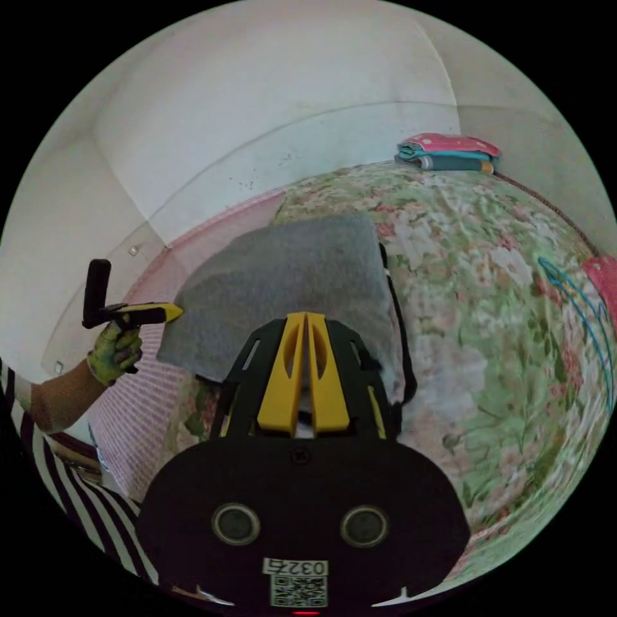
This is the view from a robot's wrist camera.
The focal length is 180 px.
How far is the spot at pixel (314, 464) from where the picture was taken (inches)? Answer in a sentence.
The spot at pixel (314, 464) appears at a camera distance of 1.6 inches.
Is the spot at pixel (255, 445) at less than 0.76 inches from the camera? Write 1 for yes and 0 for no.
0
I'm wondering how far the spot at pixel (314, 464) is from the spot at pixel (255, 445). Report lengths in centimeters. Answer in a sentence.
The estimated distance from the spot at pixel (314, 464) to the spot at pixel (255, 445) is 1.9 centimeters.
